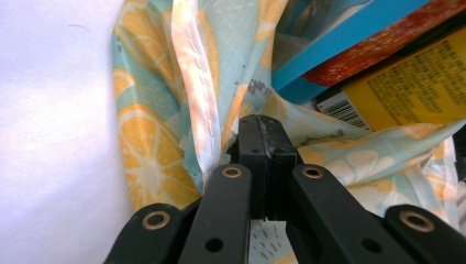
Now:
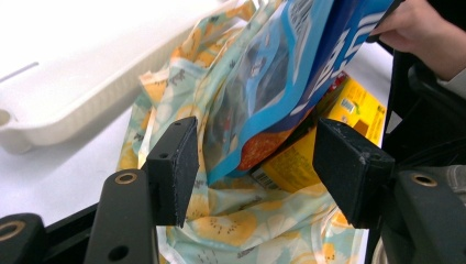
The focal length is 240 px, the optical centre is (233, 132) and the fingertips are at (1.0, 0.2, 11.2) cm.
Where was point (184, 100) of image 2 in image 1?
out of view
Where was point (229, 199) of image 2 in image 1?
[302, 121]
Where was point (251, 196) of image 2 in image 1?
[332, 126]
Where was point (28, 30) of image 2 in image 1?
out of view
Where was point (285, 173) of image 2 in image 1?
[394, 98]
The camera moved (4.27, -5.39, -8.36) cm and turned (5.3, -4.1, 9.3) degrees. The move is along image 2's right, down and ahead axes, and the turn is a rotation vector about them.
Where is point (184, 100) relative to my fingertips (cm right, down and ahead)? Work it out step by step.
Match in image 1: out of view, so can't triangulate
Depth by eye ≈ 17.0 cm
Right of the camera = (x − centre x) × depth / focal length = (184 − 233) × 17.0 / 240 = -3.5 cm
Down from the camera = (y − centre y) × depth / focal length = (100 − 132) × 17.0 / 240 = -2.3 cm
Offset = (right, down, depth) − fingertips = (-3.5, -2.3, 17.0) − (1.0, 0.2, 11.2) = (-4.5, -2.5, 5.8) cm
If I closed now, would that point be between the fingertips? no
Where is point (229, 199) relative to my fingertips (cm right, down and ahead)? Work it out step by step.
Match in image 1: (302, 121)
Lens distortion: small
Corrected for the turn = (302, 121) rotated by (-5.3, 4.1, -9.3) degrees = (320, 130)
Shift in x = 320 − 229 = 91 px
Pixels from centre = 320 − 233 = 87 px
Depth = (focal length × move right − pixels from centre × move ahead) / shift = (240 × 4.27 − 87 × (-8.36)) / 91 = (1024.8 − (-727.32)) / 91 = 1752.12 / 91 = 19.3 cm
Right of the camera = (x − centre x) × depth / focal length = (229 − 233) × 19.3 / 240 = -0.3 cm
Down from the camera = (y − centre y) × depth / focal length = (199 − 132) × 19.3 / 240 = 5.4 cm
Offset = (right, down, depth) − fingertips = (-0.3, 5.4, 19.3) − (1.0, 0.2, 11.2) = (-1.3, 5.2, 8.1) cm
If I closed now, would that point be between the fingertips? no
